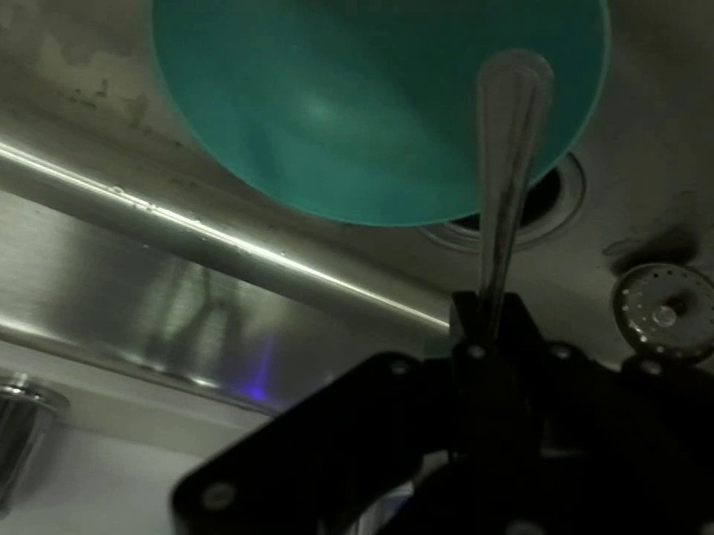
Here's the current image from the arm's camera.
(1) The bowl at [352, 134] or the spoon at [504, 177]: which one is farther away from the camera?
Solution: the bowl
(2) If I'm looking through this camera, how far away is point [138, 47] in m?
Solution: roughly 0.30m
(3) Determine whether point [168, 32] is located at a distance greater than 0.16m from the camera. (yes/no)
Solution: yes
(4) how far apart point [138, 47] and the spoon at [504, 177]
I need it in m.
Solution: roughly 0.24m
